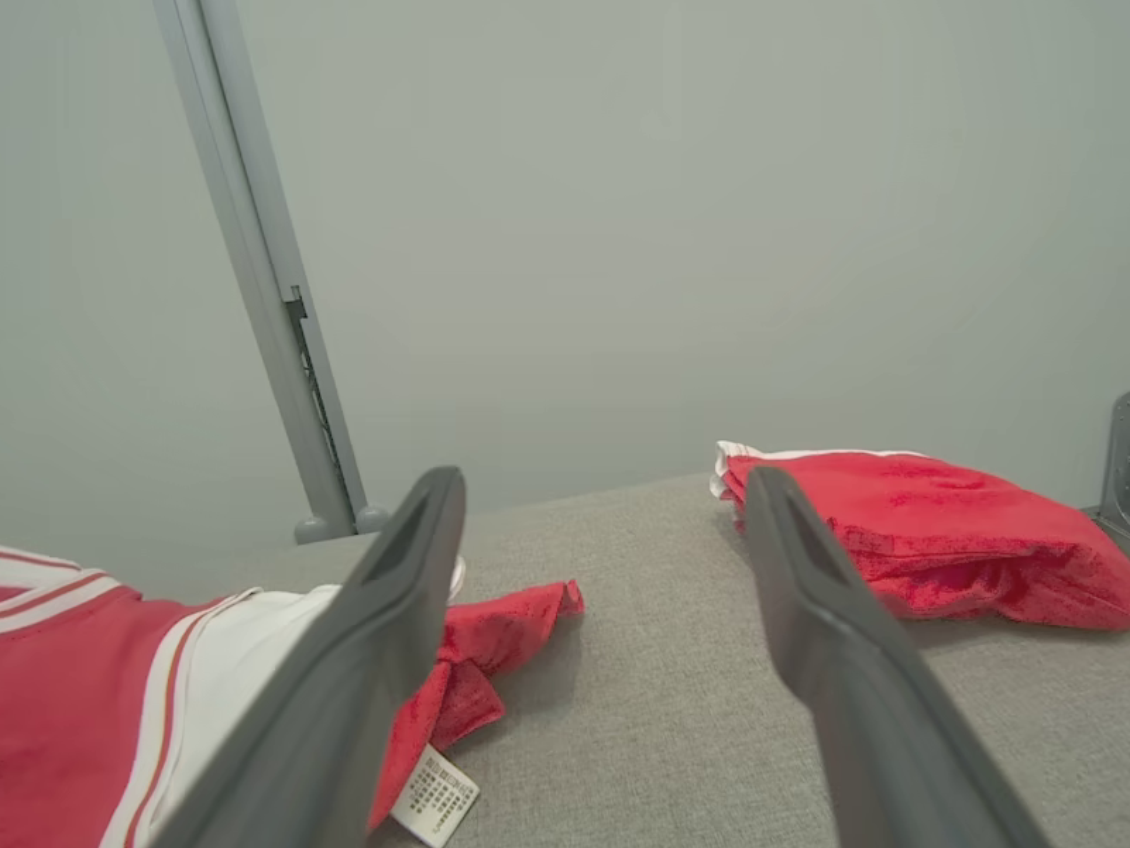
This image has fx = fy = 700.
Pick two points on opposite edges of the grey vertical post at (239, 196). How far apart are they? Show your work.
Actual size: about 7.0 cm
Endpoints: (213, 203), (281, 185)
Apparent size = sqrt((281 - 213)^2 + (203 - 185)^2) = 70 px
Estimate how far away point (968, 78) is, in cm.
71.7
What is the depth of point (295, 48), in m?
0.66
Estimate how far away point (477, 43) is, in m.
0.67
